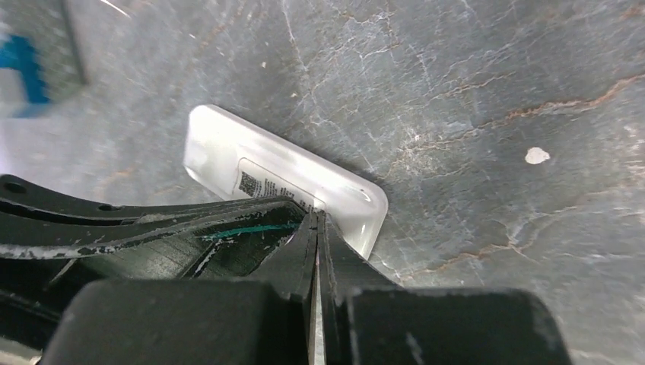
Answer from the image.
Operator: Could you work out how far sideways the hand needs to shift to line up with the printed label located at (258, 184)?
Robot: 0.030m left.
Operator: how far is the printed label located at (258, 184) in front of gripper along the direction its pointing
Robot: About 0.024m.
